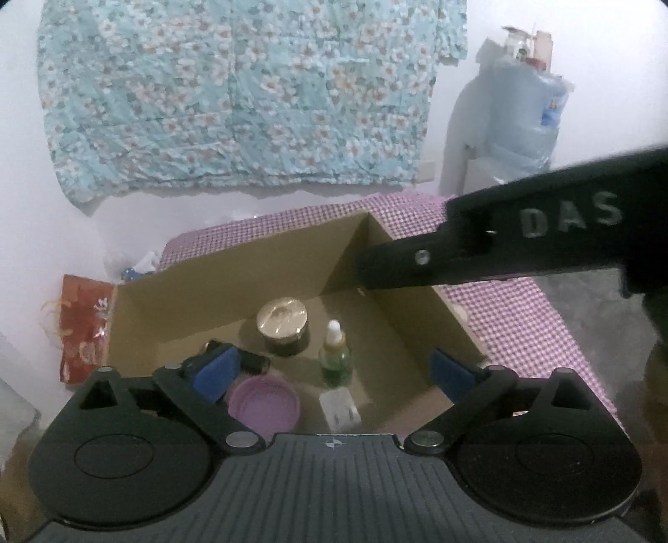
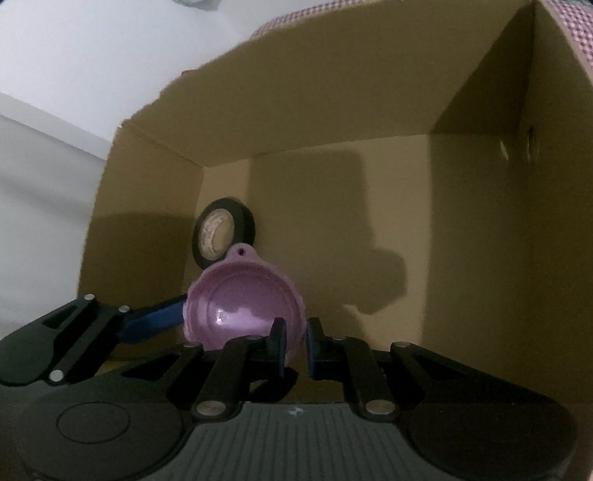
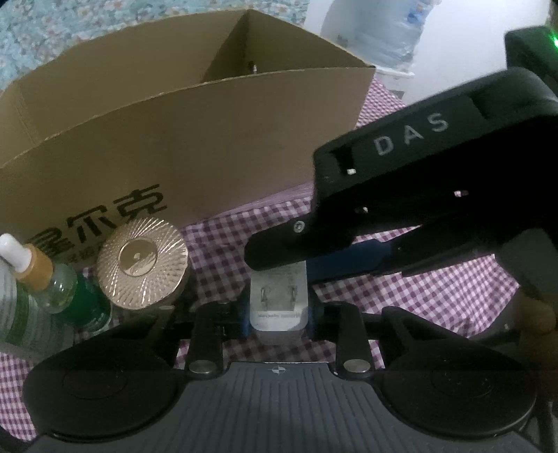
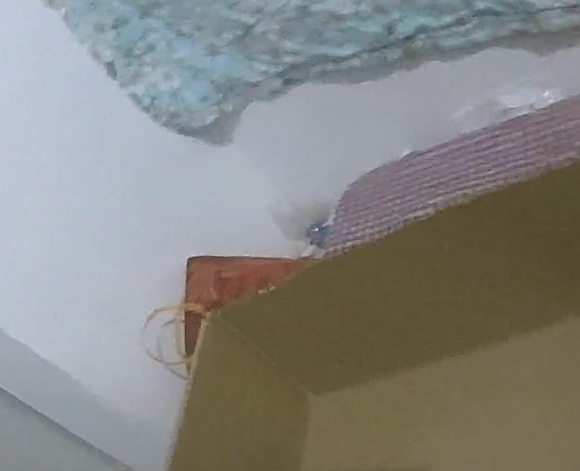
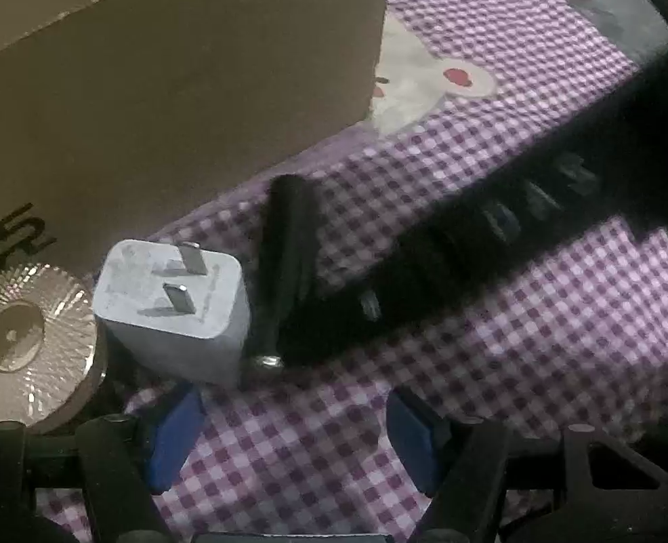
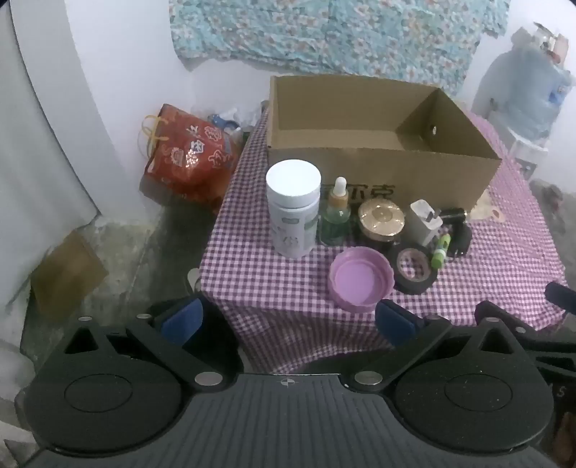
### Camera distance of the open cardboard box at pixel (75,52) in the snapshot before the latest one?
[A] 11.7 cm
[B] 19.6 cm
[A] 11.7 cm

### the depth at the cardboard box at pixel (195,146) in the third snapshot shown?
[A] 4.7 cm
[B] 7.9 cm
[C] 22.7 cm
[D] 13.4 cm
[D] 13.4 cm

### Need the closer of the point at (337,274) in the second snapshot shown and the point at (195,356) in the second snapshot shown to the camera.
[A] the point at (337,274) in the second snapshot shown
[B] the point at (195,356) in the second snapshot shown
[B] the point at (195,356) in the second snapshot shown

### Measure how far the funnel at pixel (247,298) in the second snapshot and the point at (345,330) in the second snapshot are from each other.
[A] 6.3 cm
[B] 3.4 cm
[A] 6.3 cm

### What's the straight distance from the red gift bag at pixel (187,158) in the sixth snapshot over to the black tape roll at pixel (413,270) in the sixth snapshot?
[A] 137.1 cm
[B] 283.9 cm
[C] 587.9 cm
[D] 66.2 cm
[D] 66.2 cm

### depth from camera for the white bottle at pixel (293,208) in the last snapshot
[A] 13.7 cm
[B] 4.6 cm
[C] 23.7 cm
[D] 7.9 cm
[C] 23.7 cm

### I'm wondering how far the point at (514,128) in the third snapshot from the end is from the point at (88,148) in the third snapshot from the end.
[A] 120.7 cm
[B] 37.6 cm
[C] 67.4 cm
[C] 67.4 cm

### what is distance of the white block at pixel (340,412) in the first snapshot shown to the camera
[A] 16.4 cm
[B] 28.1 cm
[B] 28.1 cm

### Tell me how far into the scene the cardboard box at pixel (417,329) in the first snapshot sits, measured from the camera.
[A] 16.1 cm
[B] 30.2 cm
[B] 30.2 cm

